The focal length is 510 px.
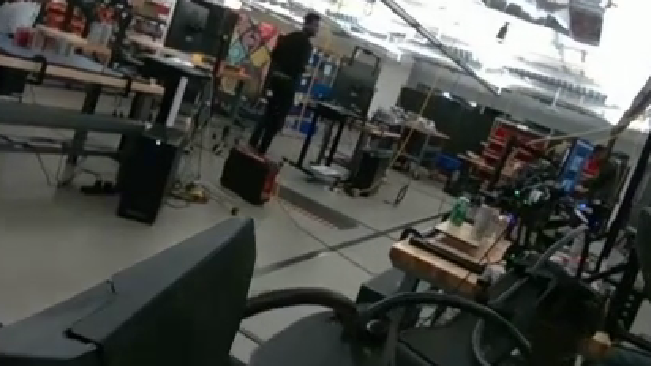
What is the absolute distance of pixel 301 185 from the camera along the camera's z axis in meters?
5.755

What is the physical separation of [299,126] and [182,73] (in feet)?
7.944

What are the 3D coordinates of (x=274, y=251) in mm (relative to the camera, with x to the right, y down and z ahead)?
(-358, 494, 3839)

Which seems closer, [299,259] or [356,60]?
[299,259]

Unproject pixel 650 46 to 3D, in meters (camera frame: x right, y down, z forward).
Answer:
(3.223, -1.352, 4.644)

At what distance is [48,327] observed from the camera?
0.221 ft

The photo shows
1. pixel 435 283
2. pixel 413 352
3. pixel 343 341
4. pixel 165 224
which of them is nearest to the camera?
pixel 343 341

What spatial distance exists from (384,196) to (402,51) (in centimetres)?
175.8

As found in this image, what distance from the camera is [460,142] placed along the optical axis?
19.577 ft

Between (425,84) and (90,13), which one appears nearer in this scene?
(90,13)

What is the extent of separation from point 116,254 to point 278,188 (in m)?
2.435

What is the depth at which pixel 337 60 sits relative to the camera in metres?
5.929

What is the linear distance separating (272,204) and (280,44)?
67.22 inches

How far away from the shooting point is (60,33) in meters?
3.276

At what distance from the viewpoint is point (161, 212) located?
3948mm

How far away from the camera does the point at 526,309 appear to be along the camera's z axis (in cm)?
42.0

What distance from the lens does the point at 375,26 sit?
5.802 meters

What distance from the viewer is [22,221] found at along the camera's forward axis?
309.6 cm

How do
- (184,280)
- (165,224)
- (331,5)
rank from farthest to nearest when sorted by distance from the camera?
(331,5) > (165,224) > (184,280)

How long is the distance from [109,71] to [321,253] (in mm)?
1983

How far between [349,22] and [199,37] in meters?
1.797

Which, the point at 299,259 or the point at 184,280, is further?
the point at 299,259

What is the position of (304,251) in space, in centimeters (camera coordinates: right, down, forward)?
(-14.7, 51.9, 400.0)
